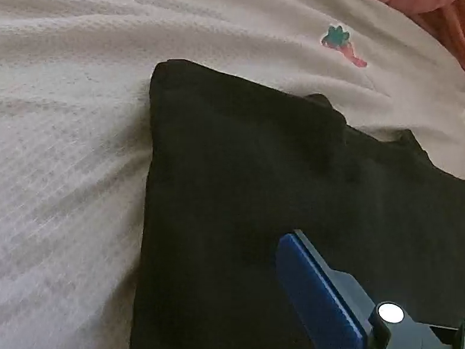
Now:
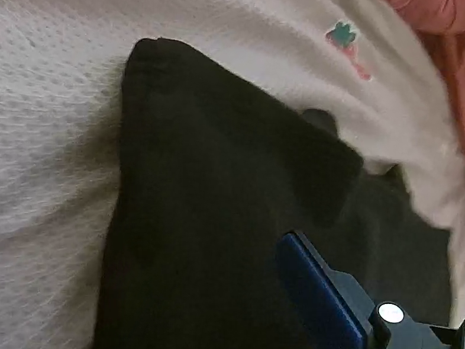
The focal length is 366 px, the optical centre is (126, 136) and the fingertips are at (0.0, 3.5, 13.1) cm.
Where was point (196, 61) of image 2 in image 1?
[194, 70]
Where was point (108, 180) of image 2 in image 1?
[147, 152]
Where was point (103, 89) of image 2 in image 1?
[139, 97]
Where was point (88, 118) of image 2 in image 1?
[131, 114]
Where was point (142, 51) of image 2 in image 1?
[159, 71]
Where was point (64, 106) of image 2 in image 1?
[115, 108]
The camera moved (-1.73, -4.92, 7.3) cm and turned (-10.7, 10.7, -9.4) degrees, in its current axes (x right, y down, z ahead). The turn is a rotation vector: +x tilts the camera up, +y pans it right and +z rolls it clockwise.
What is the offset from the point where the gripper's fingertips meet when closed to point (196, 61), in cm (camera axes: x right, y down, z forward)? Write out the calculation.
Match in image 1: (194, 70)
Lens distortion: small
With the camera's turn undone = (194, 70) rotated by (10.7, -10.7, 9.4) degrees = (142, 5)
Parallax in y = 5 - 61 = -56 px
Pixels from centre = 5 - 136 = -131 px
Depth = (focal length * move down - pixels from centre * move ahead) / parallax = (366 * (-4.92) - (-131) * 7.3) / (-56) = (-1800.72 - (-956.3)) / (-56) = -844.42 / (-56) = 15.1 cm
Right of the camera = (x - centre x) * depth / focal length = (196 - 126) * 15.1 / 366 = 2.9 cm
Down from the camera = (y - centre y) * depth / focal length = (61 - 136) * 15.1 / 366 = -3.1 cm
Offset = (right, down, depth) - fingertips = (2.9, -3.1, 15.1) - (0.0, 3.5, 13.1) = (2.9, -6.6, 2.0) cm
Between the fingers? no
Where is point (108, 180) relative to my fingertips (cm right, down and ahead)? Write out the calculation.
Match in image 1: (147, 152)
Lens distortion: small
With the camera's turn undone = (147, 152) rotated by (10.7, -10.7, 9.4) degrees = (81, 81)
Parallax in y = 81 - 180 = -99 px
Pixels from centre = 81 - 136 = -55 px
Depth = (focal length * move down - pixels from centre * move ahead) / parallax = (366 * (-4.92) - (-55) * 7.3) / (-99) = (-1800.72 - (-401.5)) / (-99) = -1399.22 / (-99) = 14.1 cm
Right of the camera = (x - centre x) * depth / focal length = (108 - 126) * 14.1 / 366 = -0.7 cm
Down from the camera = (y - centre y) * depth / focal length = (180 - 136) * 14.1 / 366 = 1.7 cm
Offset = (right, down, depth) - fingertips = (-0.7, 1.7, 14.1) - (0.0, 3.5, 13.1) = (-0.7, -1.8, 1.0) cm
Between the fingers? maybe
